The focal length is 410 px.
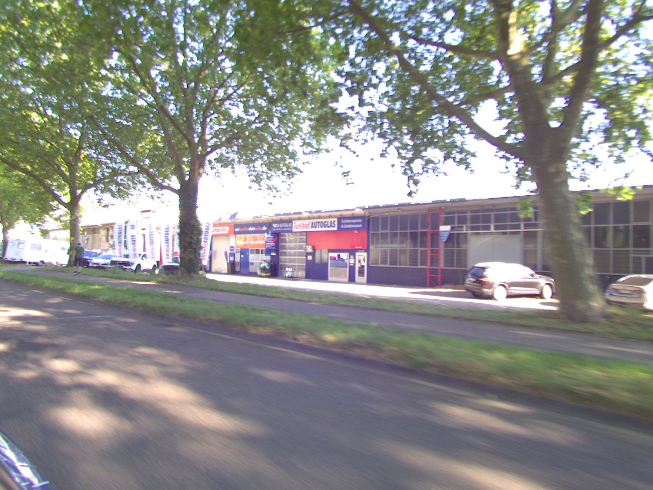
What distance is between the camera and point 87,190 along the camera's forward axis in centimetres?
2934

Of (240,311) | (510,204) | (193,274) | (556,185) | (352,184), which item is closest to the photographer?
(556,185)

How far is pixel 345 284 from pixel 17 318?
22096 millimetres

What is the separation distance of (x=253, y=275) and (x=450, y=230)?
20.1m

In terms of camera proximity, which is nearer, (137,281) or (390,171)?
(390,171)

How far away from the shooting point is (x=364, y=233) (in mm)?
29801

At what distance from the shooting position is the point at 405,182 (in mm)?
16804

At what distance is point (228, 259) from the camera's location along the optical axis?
41207 millimetres

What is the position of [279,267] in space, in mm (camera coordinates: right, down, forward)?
(-4098, 1932, 36340)

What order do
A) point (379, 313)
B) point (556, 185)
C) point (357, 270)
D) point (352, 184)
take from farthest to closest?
point (357, 270), point (352, 184), point (379, 313), point (556, 185)

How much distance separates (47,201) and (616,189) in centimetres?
3486

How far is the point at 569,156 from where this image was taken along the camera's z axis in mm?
8206

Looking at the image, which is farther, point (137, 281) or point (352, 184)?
point (137, 281)

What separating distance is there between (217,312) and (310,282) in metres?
23.2

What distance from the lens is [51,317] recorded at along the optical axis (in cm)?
1191

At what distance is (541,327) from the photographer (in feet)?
26.5

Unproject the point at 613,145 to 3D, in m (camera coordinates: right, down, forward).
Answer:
(8.59, -2.89, 12.13)

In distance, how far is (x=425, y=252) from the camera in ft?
95.3

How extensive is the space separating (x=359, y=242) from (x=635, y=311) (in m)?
22.2

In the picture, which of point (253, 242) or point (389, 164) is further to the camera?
point (253, 242)

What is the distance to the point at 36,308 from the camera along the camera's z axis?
14263 mm

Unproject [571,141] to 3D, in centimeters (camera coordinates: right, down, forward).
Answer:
(489, -201, 813)

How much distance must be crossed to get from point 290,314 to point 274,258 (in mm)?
25925
